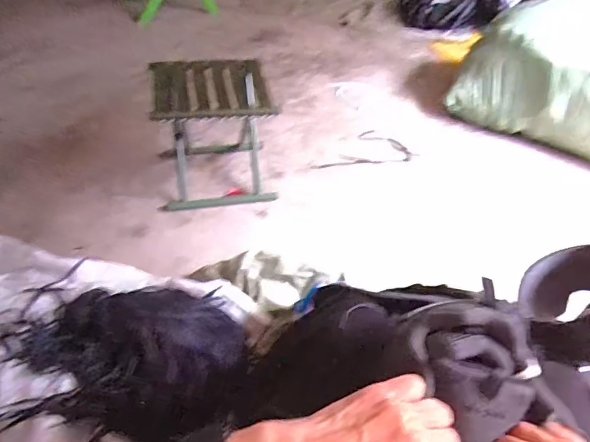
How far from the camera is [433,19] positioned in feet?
7.825

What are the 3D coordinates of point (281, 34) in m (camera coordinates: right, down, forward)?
(-0.065, -0.909, 2.162)

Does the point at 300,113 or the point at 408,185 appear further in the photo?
the point at 300,113

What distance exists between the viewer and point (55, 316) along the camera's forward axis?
0.964m

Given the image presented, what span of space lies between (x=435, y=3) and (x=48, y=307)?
2.363 meters

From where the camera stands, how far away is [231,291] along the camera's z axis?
0.944m

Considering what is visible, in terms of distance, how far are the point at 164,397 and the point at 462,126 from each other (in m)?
1.365

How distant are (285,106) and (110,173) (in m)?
0.698

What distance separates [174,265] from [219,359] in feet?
1.347

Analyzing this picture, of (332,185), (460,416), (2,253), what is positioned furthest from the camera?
(332,185)

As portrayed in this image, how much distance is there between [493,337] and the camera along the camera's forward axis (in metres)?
0.342

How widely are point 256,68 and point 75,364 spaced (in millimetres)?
830

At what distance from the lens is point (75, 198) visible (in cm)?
118.7

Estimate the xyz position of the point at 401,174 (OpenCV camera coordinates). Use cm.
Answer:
(34.4, -15.1, 141.9)

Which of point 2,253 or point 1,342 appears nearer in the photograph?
point 1,342

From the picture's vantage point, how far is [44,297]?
0.986 metres

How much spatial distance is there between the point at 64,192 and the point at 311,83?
1.074m

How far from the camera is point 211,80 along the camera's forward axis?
45.93 inches

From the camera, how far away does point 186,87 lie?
44.88 inches

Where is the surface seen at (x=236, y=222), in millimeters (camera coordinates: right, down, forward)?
(-161, 4, 1218)

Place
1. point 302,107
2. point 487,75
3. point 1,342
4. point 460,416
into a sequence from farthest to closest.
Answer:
point 302,107
point 487,75
point 1,342
point 460,416

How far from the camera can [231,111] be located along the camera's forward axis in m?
1.041

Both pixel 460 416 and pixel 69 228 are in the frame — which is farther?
pixel 69 228
